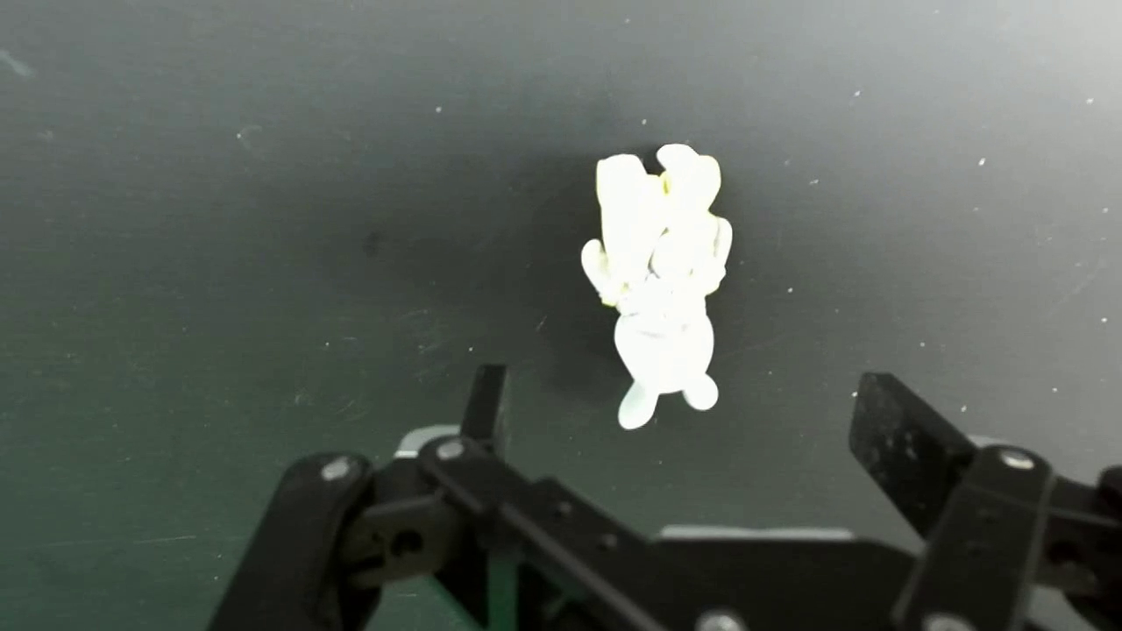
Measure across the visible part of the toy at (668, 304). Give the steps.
True span ≈ 8.6 cm
Edges: (639, 159), (688, 403)
Apparent span = √((688 - 639)² + (403 - 159)²) = 249 px
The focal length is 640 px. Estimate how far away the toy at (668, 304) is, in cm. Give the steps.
Distance = focal length × true span / apparent span = 640 × 8.6 / 249 = 22.1 cm
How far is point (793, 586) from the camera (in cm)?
8.6
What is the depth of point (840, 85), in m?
0.201
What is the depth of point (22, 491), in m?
0.279
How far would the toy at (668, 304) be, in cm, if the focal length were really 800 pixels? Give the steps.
Distance = focal length × true span / apparent span = 800 × 8.6 / 249 = 27.6 cm
